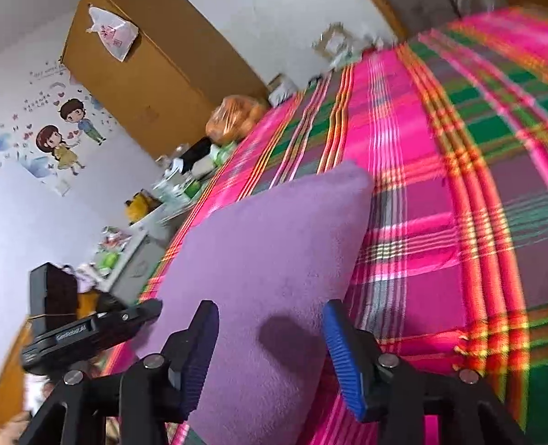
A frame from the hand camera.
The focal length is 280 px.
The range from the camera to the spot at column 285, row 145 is forty-four centimetres.
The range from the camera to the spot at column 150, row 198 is one hundred sixty-five centimetres.
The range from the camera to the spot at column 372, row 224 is nineteen centimetres.
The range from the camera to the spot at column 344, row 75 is fifty-three centimetres.
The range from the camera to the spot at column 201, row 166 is one hundred twenty-five centimetres.
